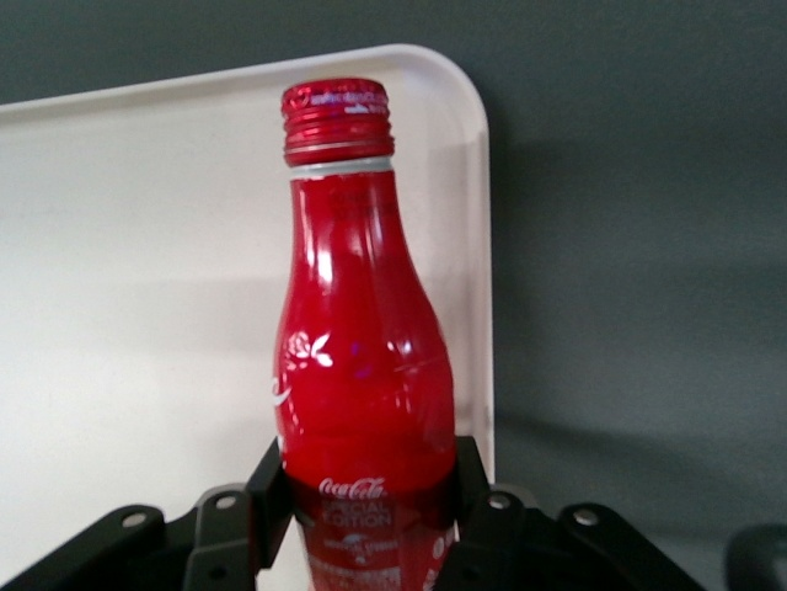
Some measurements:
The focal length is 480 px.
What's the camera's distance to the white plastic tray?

Around 21.6 centimetres.

